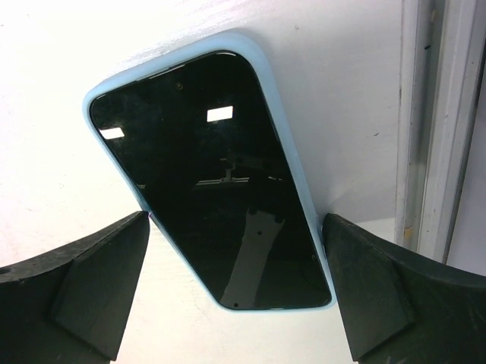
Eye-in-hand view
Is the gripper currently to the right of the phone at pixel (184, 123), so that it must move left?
yes
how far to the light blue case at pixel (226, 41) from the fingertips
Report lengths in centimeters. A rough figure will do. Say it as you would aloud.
eight centimetres
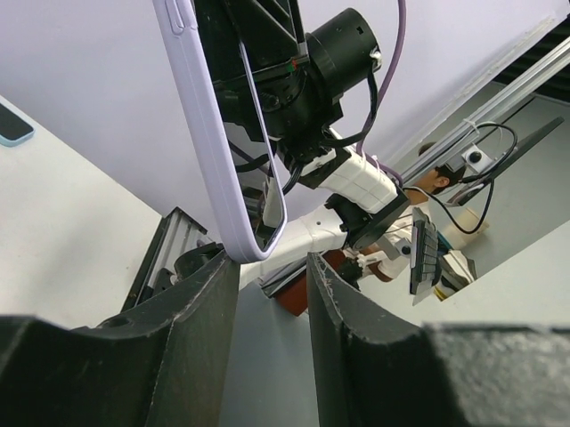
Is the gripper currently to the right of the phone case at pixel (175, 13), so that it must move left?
yes
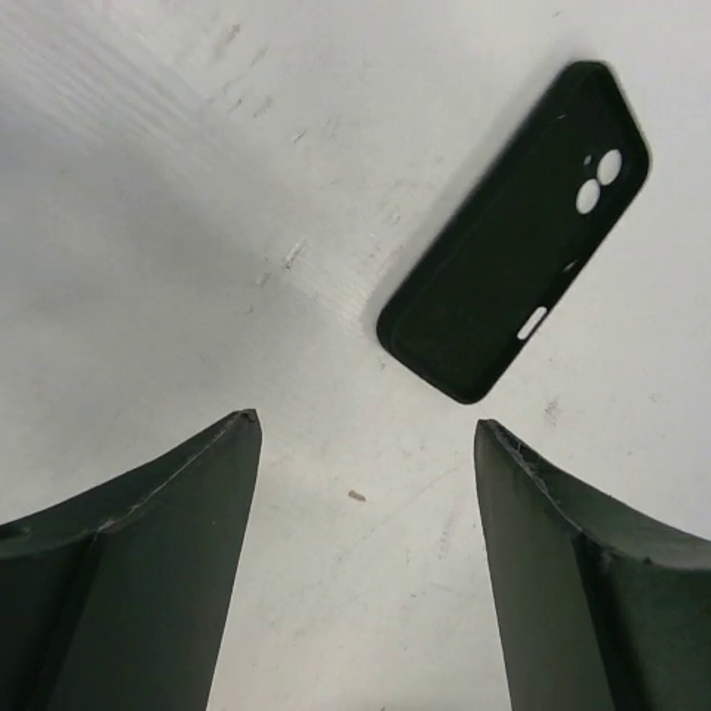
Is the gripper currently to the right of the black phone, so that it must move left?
no
